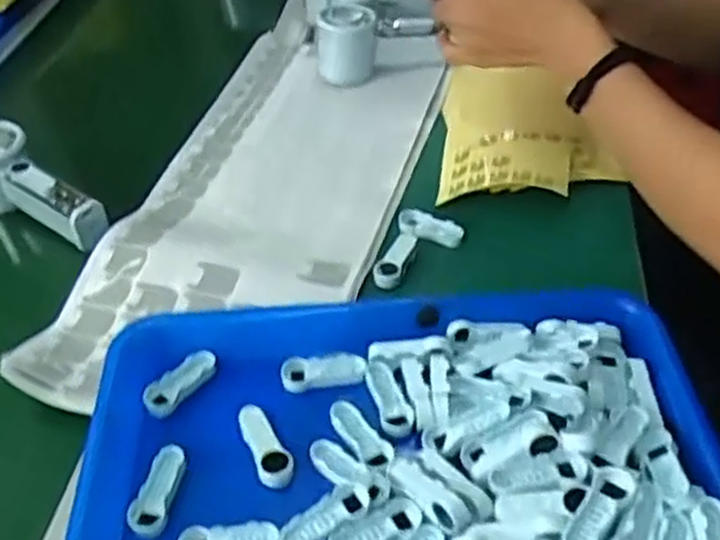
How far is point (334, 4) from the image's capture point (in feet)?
2.44

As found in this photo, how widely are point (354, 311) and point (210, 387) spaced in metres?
0.10

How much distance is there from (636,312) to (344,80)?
1.210 feet

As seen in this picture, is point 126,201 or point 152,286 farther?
point 126,201

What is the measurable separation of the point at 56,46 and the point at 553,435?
2.969 feet

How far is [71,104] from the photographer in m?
1.12

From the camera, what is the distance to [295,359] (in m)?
0.48

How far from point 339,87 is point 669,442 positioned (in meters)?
0.45

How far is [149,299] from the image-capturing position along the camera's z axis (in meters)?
0.55

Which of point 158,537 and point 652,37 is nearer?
point 158,537

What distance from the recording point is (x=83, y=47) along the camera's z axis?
108.3 centimetres

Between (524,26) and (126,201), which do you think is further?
(126,201)

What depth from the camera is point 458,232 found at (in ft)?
1.91

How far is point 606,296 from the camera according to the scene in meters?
0.50

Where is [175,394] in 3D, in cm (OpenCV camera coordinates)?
(-11.0, 7.4, 46.9)

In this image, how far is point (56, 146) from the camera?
114.3 cm

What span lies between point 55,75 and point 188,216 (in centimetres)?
59.0

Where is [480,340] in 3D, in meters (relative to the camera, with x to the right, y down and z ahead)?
(0.074, 0.043, 0.489)

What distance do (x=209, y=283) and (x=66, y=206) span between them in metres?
0.14

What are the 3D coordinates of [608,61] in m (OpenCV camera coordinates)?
(0.160, -0.134, 0.519)

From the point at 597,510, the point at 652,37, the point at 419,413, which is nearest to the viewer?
the point at 597,510

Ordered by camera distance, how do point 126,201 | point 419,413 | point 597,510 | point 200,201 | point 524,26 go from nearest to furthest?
point 597,510 → point 419,413 → point 524,26 → point 200,201 → point 126,201

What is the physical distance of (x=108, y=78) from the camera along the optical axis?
44.62 inches
